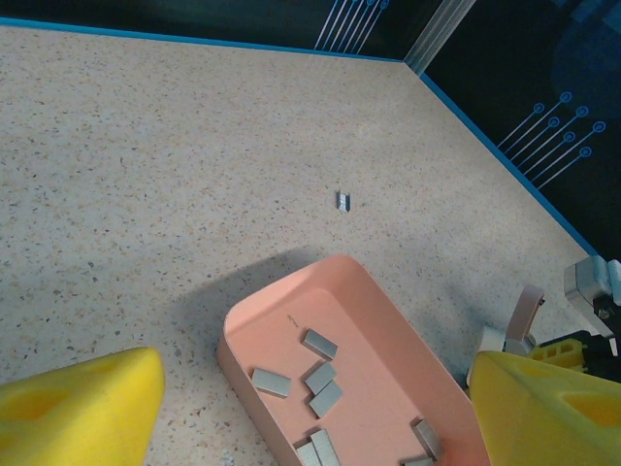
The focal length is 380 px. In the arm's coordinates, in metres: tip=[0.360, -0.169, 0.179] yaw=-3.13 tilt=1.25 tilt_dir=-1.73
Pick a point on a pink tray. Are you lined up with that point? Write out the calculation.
Pink tray: pixel (393, 381)
Going straight down, the gripper lands: below the picture
Offset right in the picture ≈ 0.149 m
Offset up in the picture ≈ 0.078 m
Picture right, in the arm's axes = (cos(yaw), sin(yaw)) = (cos(-3.13), sin(-3.13)) = (-1.000, -0.012)
Picture up, in the arm's axes = (-sin(yaw), cos(yaw)) = (0.012, -1.000)
Move = offset right × picture right + offset up × picture up = 0.149 × (-1.000, -0.012) + 0.078 × (0.012, -1.000) = (-0.148, -0.080) m
Target = tip + move = (0.360, -0.169) + (-0.148, -0.080) = (0.212, -0.249) m
Distance to move = √((-0.148)² + (-0.080)²) = 0.168 m
Lined up (within 0.02 m)? 0.168 ≥ 0.02, so no
